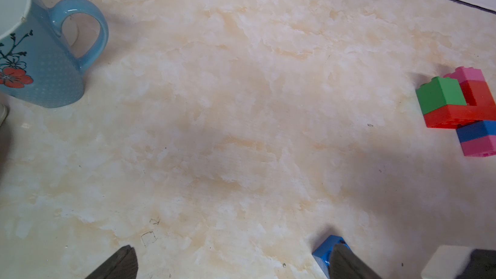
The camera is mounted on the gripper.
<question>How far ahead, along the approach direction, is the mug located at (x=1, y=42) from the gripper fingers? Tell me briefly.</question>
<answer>91 millimetres or so.</answer>
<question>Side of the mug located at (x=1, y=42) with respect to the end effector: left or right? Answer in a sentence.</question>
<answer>Pretty sure it's left.</answer>
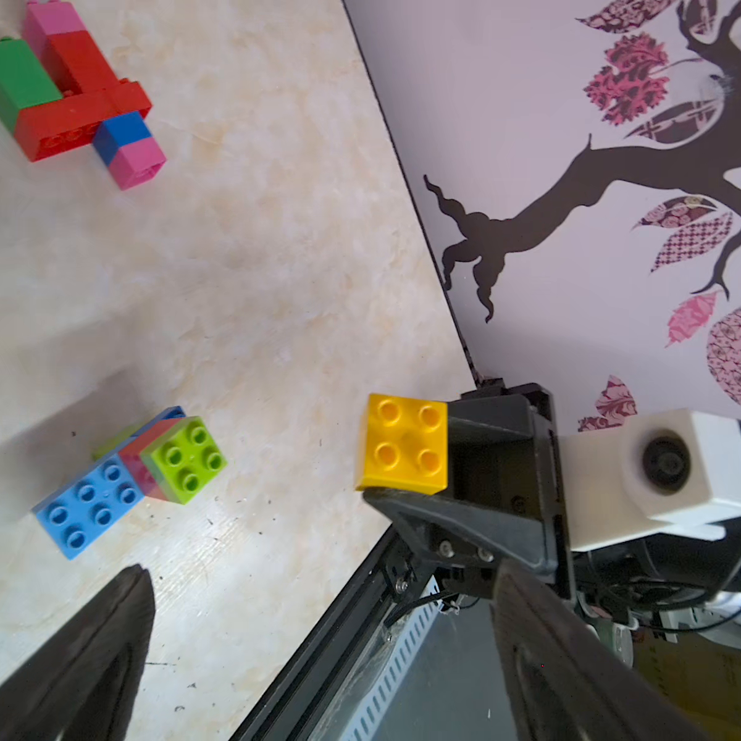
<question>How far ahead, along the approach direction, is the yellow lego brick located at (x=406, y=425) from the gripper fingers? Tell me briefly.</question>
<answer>72 millimetres or so.</answer>
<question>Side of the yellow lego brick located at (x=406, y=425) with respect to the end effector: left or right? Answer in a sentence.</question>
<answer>Pretty sure it's right.</answer>
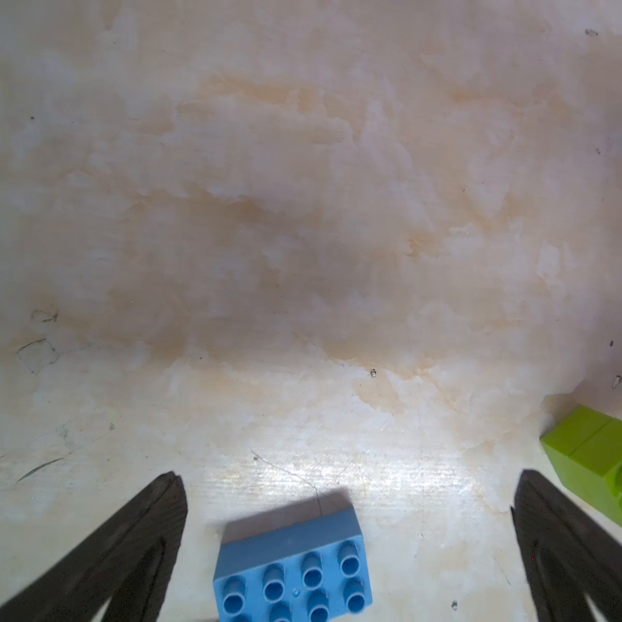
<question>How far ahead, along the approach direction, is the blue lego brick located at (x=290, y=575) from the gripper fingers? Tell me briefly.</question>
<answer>20 millimetres or so.</answer>
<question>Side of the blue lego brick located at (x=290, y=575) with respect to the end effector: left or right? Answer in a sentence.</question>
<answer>Pretty sure it's left.</answer>
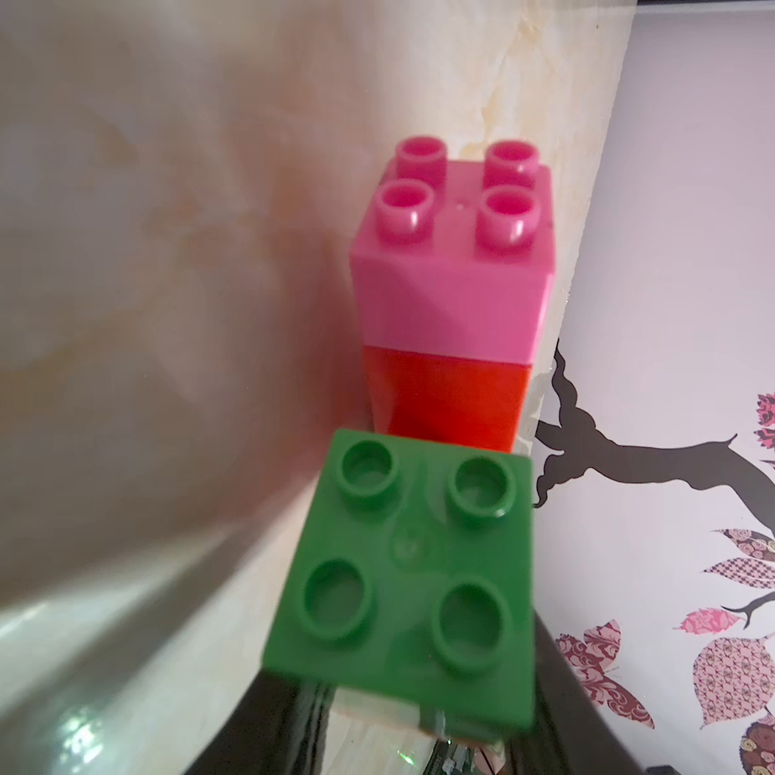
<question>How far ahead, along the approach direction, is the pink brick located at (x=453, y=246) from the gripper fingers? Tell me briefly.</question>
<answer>6 millimetres or so.</answer>
